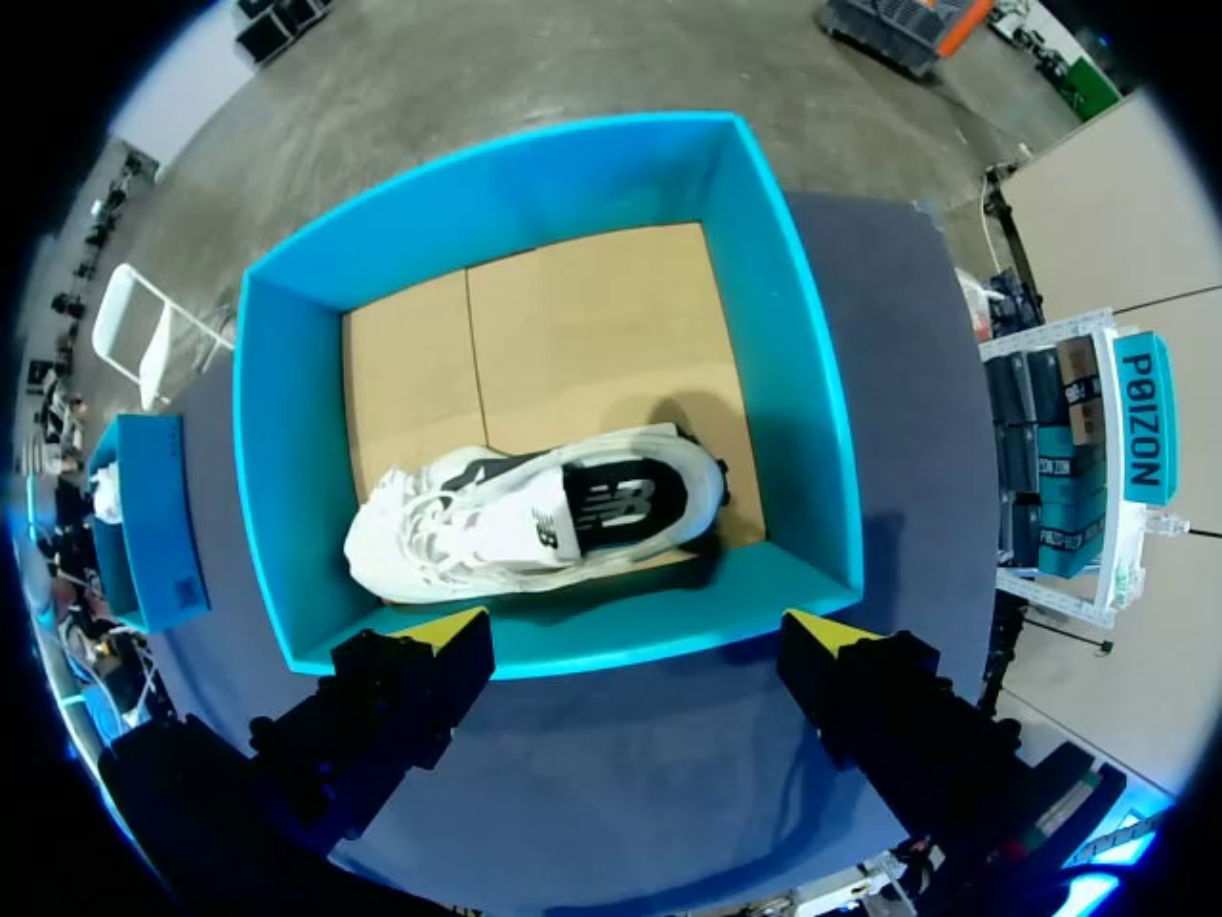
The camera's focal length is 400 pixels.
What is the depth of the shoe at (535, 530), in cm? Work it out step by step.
Actual size: about 7.9 cm
Opposite edges: (527, 456), (543, 588)
Size in pixels = sqrt((543 - 527)^2 + (588 - 456)^2) = 133 px
Depth = focal length * actual size / size in pixels = 400 * 7.9 / 133 = 23.8 cm
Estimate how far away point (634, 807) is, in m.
0.329
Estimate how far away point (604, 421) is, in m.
0.315
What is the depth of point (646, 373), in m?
0.315
